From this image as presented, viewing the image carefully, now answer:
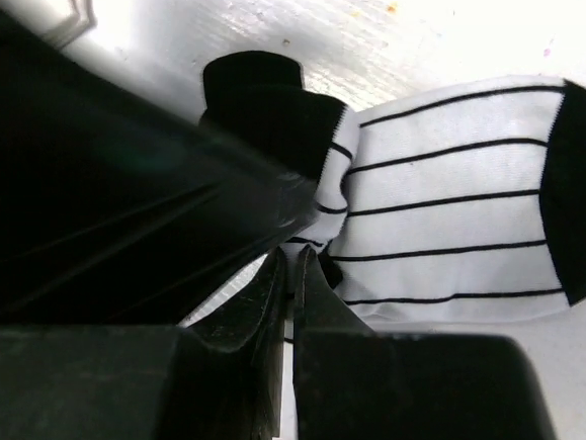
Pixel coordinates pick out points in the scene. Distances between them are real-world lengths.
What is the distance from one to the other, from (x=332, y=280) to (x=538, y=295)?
0.244ft

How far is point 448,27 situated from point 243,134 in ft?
0.29

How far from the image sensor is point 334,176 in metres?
0.14

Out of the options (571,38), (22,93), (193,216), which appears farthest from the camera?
(571,38)

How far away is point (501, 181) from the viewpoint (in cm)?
13.6

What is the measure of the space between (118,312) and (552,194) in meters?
0.14

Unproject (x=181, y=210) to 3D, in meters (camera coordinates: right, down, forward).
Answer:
(-0.025, -0.002, 0.089)

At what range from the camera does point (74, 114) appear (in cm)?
6.9

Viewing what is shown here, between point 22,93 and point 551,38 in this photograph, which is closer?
point 22,93

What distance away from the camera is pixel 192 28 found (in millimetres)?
169

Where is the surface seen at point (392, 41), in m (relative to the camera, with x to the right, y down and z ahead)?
(0.038, -0.069, 0.150)

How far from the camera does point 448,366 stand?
3.2cm

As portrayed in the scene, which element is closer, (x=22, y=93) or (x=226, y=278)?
(x=22, y=93)

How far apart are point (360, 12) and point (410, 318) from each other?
0.12 meters

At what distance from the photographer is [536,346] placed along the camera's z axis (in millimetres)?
145

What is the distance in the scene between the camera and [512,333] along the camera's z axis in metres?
0.15

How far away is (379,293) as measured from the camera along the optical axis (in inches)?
6.02

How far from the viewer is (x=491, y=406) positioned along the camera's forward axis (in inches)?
1.17

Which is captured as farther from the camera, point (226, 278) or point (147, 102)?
point (226, 278)

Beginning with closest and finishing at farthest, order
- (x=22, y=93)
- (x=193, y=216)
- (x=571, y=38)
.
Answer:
(x=22, y=93)
(x=193, y=216)
(x=571, y=38)

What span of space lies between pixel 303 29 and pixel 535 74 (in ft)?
0.29

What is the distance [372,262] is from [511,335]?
59 millimetres

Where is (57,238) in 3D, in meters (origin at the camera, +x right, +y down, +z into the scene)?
(-0.043, 0.003, 0.074)
